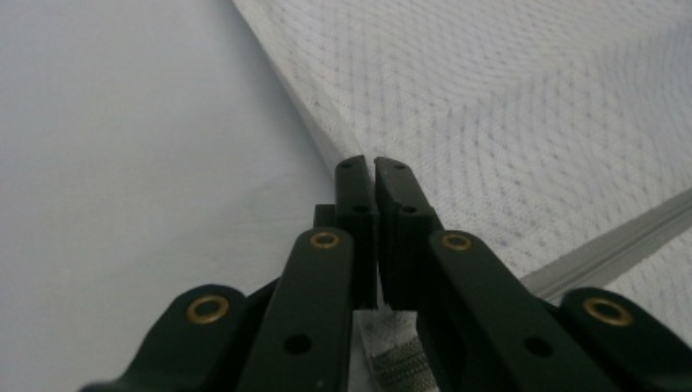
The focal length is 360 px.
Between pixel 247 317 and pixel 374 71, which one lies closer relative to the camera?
pixel 247 317

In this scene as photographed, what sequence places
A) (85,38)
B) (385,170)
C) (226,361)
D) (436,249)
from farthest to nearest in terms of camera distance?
(85,38), (385,170), (436,249), (226,361)

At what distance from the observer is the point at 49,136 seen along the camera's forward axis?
0.116 meters

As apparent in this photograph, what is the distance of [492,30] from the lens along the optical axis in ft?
0.578

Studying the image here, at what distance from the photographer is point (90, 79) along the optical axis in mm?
126

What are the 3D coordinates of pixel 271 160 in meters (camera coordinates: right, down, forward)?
(-0.026, -0.013, 0.126)

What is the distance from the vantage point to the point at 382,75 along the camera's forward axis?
153 millimetres

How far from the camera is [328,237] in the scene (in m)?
0.077

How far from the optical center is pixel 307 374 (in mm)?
47

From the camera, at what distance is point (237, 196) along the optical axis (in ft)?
0.387

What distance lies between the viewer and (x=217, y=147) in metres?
0.124

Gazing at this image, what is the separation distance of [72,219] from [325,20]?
12.5cm

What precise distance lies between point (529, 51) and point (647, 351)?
16.0 centimetres

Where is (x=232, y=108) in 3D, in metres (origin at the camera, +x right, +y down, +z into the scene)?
(-0.042, -0.033, 0.131)

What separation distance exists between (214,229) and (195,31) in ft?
0.275

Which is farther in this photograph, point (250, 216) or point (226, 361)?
point (250, 216)
